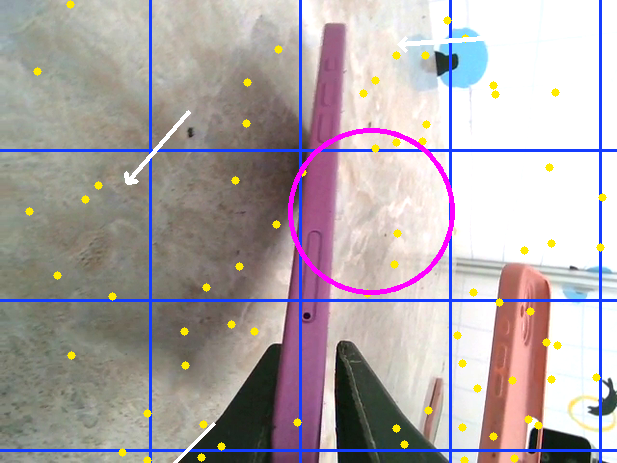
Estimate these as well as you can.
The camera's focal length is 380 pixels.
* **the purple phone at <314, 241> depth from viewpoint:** 8.2 centimetres.
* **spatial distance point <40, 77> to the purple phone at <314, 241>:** 6.1 centimetres.
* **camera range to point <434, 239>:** 55.2 centimetres.
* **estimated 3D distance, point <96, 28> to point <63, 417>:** 8.2 centimetres.
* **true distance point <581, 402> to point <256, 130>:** 96.5 centimetres.
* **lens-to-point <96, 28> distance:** 7.8 centimetres.
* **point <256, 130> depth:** 13.3 centimetres.
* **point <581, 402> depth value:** 78.6 centimetres.
